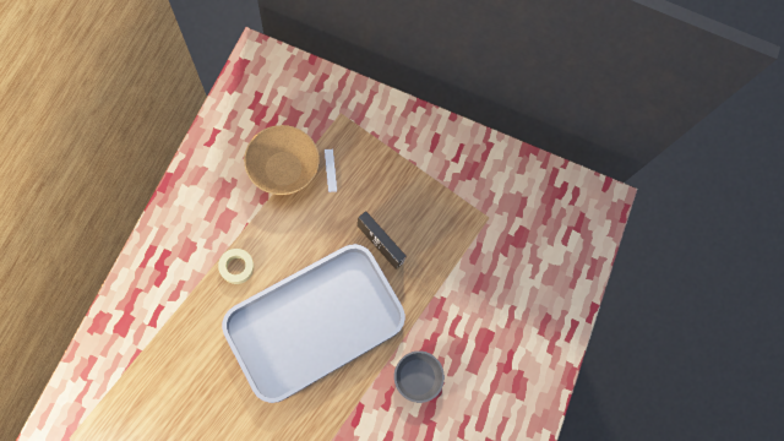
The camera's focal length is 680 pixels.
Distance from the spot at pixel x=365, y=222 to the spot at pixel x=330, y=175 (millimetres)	122
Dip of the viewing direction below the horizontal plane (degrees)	73
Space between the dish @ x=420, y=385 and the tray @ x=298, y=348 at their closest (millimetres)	35
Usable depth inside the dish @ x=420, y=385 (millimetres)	23
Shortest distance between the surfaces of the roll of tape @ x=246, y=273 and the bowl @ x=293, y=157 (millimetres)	102
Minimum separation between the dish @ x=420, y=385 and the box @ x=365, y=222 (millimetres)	139
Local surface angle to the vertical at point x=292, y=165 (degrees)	90
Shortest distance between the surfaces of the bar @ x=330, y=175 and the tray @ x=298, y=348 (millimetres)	105
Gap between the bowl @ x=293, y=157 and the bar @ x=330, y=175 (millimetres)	30
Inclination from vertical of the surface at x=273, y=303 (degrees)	89
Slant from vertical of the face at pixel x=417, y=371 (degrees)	90
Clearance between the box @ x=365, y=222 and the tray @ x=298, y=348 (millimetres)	19
